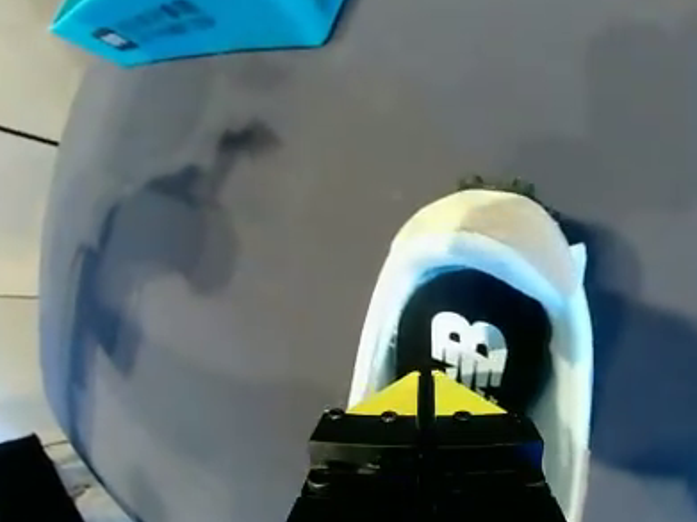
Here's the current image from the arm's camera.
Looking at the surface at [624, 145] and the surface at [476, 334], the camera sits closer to the surface at [476, 334].
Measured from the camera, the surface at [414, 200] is 217 mm away.
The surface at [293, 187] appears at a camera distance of 258 mm.
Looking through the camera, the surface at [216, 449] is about 298 mm away.
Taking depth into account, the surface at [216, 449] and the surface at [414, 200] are 276 mm apart.
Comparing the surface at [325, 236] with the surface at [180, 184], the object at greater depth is the surface at [180, 184].
